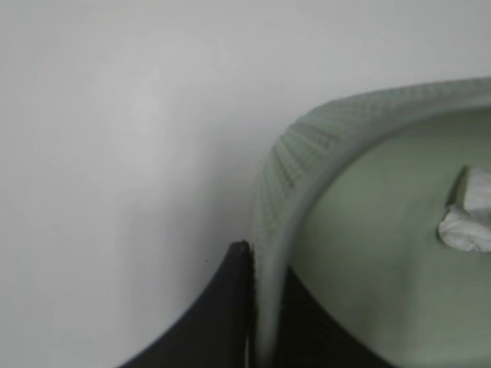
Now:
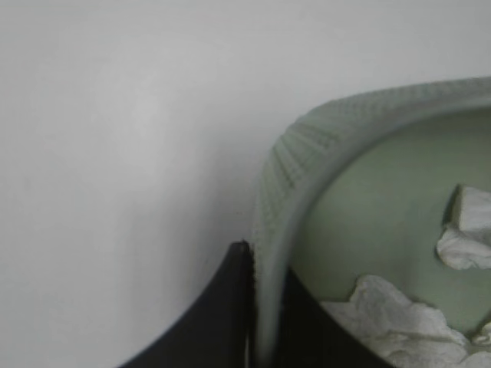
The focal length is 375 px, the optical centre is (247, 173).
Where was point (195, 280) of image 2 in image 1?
[195, 280]
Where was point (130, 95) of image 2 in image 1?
[129, 95]
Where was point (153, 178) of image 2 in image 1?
[153, 178]
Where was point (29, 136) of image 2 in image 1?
[28, 136]
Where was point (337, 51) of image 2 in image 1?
[337, 50]
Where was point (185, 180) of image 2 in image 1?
[184, 180]
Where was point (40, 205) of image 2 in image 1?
[39, 206]
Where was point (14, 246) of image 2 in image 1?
[14, 246]
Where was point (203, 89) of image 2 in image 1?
[203, 88]
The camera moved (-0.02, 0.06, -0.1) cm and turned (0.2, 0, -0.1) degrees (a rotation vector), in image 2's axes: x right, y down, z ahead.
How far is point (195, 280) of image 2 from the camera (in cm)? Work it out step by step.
In image 1: (195, 280)
Lens distortion: small
With the camera's turn undone = (195, 280) rotated by (-0.2, 0, 0.1) degrees = (195, 281)
Disparity in y = 281 - 280 = 1 px, too small to triangulate
Estimated depth ≈ 24.4 cm
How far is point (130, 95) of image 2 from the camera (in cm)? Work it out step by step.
In image 1: (129, 95)
Lens distortion: small
With the camera's turn undone = (129, 95) rotated by (-0.2, 0, 0.1) degrees = (129, 96)
Disparity in x = 129 - 130 = -1 px, too small to triangulate
Estimated depth ≈ 23.2 cm
